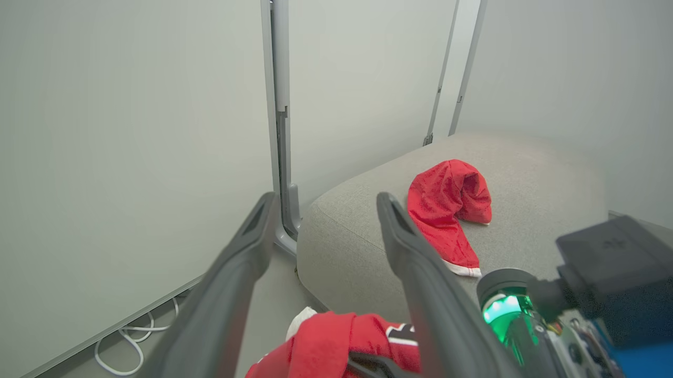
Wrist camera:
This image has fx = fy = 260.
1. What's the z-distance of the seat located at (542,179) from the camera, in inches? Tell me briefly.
26.2 inches, roughly.
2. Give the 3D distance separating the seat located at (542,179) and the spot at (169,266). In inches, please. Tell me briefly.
Around 38.7 inches, point to point.
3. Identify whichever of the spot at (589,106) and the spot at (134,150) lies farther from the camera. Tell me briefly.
The more distant is the spot at (589,106).
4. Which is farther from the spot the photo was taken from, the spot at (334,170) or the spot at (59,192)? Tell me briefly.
It's the spot at (334,170).
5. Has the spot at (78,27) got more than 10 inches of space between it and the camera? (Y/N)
Y
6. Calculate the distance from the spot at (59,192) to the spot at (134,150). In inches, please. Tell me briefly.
It's about 5.4 inches.
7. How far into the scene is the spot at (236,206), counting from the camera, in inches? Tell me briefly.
I'd say 28.2 inches.
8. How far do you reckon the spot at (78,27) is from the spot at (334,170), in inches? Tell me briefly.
Best guess: 30.3 inches.
